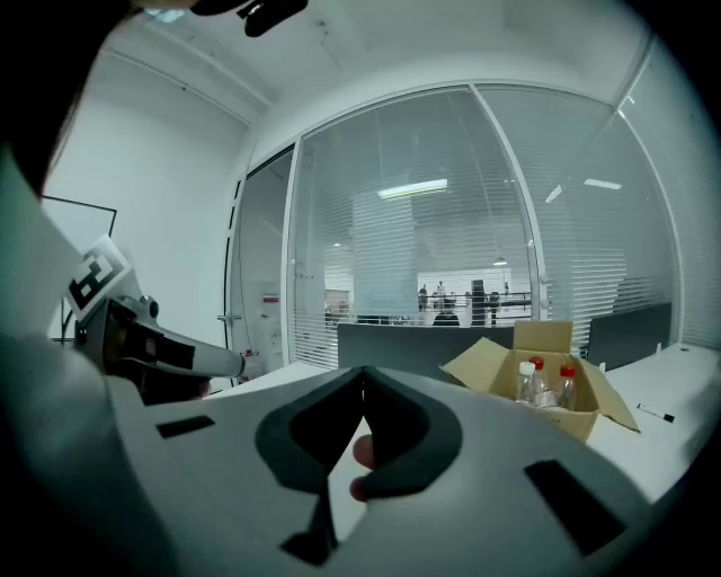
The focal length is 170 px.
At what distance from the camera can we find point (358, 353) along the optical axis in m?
0.73

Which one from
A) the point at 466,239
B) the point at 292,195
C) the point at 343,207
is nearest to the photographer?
the point at 466,239

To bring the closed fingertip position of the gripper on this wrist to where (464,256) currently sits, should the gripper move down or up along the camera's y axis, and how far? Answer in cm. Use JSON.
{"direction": "up", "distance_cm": 16.3}

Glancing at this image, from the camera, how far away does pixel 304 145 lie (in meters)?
1.05

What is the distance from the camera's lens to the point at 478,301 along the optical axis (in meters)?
0.61

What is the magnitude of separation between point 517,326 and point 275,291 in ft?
7.67

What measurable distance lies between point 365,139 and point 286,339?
1299 millimetres

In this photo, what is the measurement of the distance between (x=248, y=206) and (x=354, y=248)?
1.95 m

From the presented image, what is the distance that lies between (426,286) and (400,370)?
1.210 feet

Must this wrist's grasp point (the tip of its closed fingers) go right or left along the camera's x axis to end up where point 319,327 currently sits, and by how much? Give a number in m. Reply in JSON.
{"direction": "left", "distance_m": 0.231}

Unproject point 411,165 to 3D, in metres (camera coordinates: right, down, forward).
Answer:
(0.246, -0.587, 0.727)

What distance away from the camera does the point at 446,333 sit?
0.58 metres

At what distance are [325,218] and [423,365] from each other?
2.935 ft

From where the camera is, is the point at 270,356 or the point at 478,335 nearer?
the point at 478,335

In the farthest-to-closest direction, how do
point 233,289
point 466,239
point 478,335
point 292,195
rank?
point 233,289
point 292,195
point 466,239
point 478,335

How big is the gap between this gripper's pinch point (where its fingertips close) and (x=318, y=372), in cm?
79.7

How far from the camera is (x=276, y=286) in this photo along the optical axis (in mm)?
2127

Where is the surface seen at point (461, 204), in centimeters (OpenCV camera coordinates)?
(42.9, -34.0, 63.6)

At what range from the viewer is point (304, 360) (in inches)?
36.04

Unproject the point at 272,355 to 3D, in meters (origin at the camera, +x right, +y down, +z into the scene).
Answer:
(-1.061, 0.855, 1.763)

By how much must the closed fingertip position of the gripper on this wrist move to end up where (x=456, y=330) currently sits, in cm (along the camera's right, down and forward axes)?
(35.9, 12.6, 46.5)

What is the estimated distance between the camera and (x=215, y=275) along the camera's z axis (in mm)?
1308

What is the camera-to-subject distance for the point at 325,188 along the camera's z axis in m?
0.94

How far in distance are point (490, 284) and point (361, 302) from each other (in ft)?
1.91

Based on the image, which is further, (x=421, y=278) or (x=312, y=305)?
(x=312, y=305)

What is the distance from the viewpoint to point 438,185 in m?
0.68

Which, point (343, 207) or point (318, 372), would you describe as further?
point (343, 207)
